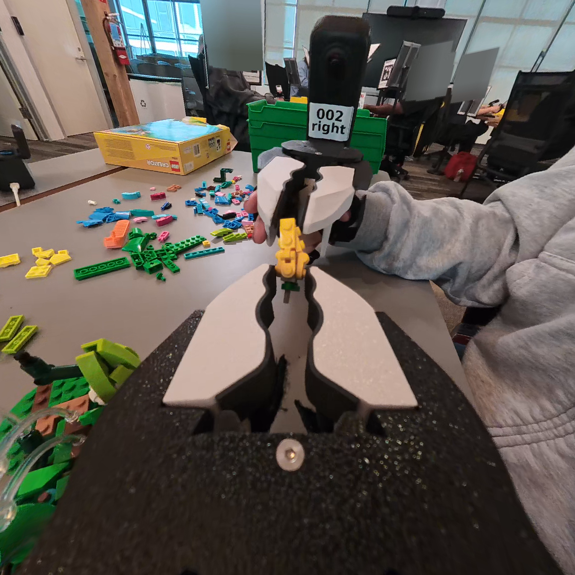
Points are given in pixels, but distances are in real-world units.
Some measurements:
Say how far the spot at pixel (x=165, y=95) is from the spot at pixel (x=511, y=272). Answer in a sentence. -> The distance from the spot at pixel (x=165, y=95) to the spot at pixel (x=511, y=272) is 4816 millimeters.
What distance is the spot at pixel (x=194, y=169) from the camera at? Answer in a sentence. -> Measured from the camera, the spot at pixel (x=194, y=169) is 545 millimeters away.
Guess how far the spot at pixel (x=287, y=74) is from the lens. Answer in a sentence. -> The distance between the camera and the spot at pixel (x=287, y=74) comes out to 3093 millimeters.
